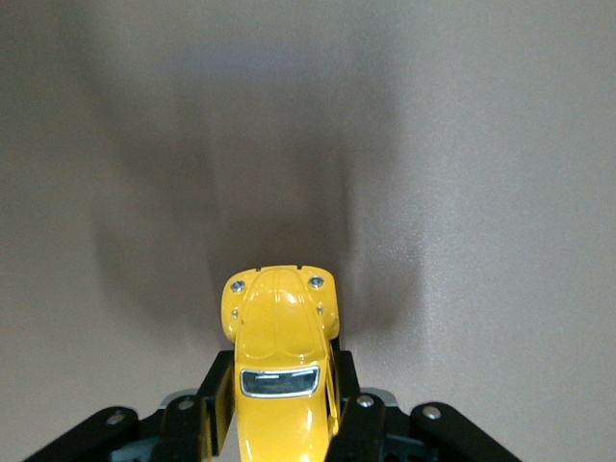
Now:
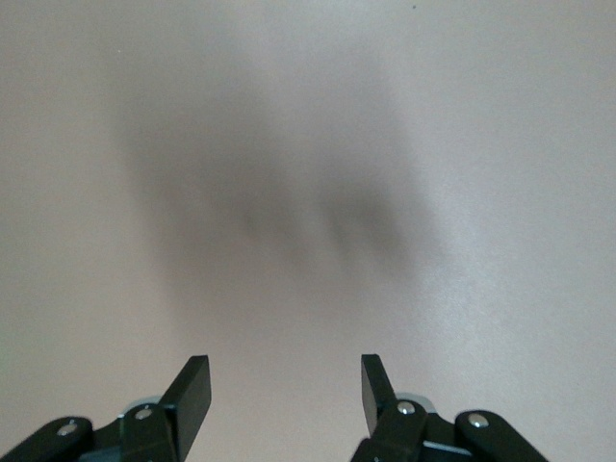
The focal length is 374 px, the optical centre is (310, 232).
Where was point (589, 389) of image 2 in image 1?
out of view
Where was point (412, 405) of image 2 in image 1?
on the gripper
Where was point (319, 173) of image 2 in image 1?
[510, 96]
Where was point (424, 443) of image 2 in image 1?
on the gripper
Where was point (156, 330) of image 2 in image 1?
[70, 330]
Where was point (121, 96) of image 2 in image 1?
out of view
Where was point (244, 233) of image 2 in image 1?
[311, 181]
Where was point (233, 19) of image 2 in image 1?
out of view
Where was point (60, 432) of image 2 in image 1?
on the gripper
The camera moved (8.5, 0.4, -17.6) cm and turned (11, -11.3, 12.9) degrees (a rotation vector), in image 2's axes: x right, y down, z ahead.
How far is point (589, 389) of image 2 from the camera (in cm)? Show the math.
Same point in image 1: out of view, so can't triangulate
Estimated depth ≈ 26.2 cm
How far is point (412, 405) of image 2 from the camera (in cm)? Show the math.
Same point in image 1: it moves with the camera, so can't triangulate
Estimated depth ≈ 11.3 cm
